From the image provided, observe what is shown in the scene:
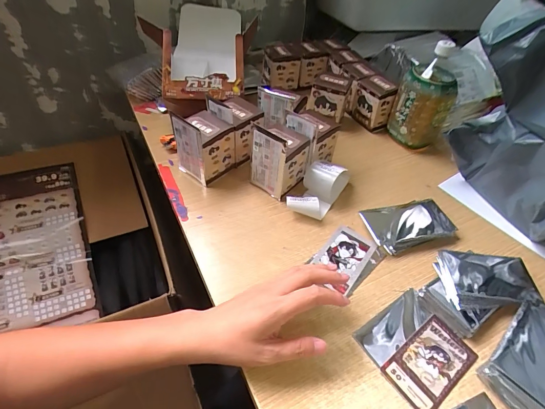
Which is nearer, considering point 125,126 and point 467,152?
point 467,152

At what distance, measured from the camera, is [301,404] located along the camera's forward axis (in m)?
0.36

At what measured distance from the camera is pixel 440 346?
40.8 cm

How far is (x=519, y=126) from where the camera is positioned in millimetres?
517

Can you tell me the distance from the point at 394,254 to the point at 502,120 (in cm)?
28.7

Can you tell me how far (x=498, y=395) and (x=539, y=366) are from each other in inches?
2.28

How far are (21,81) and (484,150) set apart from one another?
1.15 meters

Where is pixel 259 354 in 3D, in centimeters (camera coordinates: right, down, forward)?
(-1.4, 15.6, 34.4)

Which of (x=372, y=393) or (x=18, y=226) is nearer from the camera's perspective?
(x=372, y=393)

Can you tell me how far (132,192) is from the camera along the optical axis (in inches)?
39.24

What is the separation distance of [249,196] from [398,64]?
0.49 meters

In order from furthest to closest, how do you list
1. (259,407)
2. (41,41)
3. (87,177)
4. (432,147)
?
(87,177), (41,41), (432,147), (259,407)

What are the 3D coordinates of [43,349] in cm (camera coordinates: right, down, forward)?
(-25.3, 16.0, 36.6)

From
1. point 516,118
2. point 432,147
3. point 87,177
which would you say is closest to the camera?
point 516,118

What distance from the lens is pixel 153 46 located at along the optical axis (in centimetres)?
79.4

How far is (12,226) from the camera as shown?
2.906ft

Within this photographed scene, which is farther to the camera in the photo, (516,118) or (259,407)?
(516,118)

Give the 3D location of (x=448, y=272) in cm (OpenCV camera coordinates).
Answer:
(25.2, 9.8, 47.4)

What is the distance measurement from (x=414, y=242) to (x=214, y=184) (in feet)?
1.13

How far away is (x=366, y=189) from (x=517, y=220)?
254mm

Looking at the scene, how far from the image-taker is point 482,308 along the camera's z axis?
0.43m

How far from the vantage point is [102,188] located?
1003 mm

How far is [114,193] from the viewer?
99.9 cm
